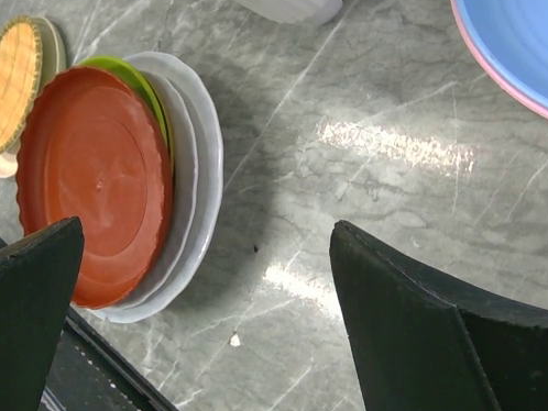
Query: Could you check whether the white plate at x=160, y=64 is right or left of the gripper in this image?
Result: left
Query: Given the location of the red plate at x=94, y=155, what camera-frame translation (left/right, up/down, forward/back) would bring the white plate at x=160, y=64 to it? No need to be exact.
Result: 51 mm left, then 69 mm down, then 3 mm forward
